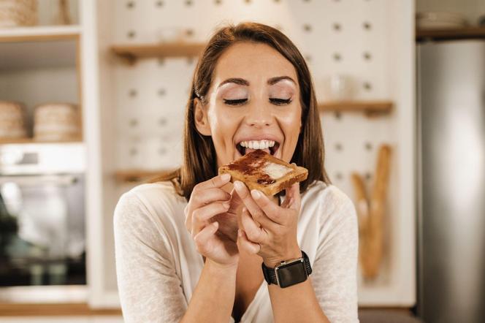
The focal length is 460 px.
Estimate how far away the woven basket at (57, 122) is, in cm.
263.1
